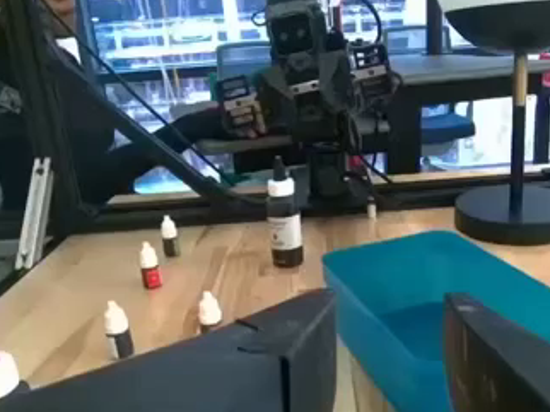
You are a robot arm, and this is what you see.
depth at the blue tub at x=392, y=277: 48.3 cm
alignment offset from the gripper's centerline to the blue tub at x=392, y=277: right by 3.0 cm, then down by 16.1 cm
